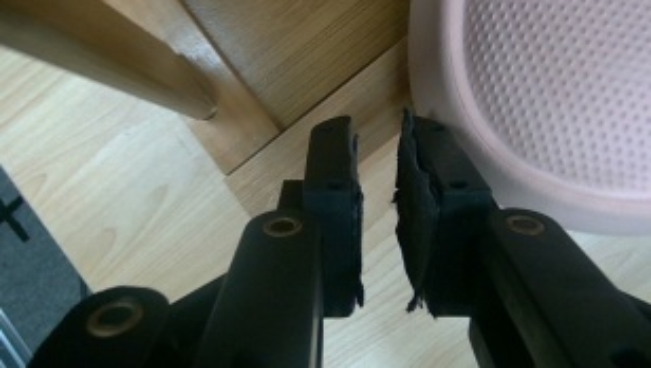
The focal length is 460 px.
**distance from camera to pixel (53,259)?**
48.4 in

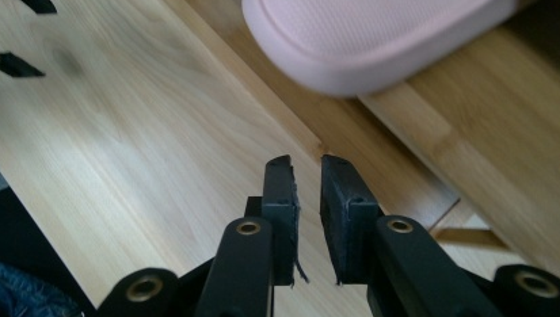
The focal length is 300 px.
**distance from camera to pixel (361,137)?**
13.4 in

